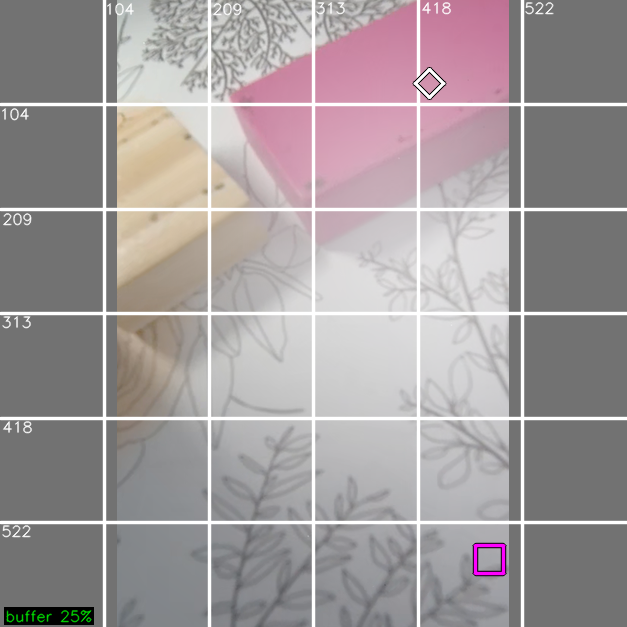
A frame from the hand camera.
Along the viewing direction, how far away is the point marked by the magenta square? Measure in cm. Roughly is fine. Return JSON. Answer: {"estimate_cm": 7}
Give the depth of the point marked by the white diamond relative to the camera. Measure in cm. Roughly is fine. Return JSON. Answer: {"estimate_cm": 8}
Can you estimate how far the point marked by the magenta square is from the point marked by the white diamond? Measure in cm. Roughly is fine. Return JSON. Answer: {"estimate_cm": 7}
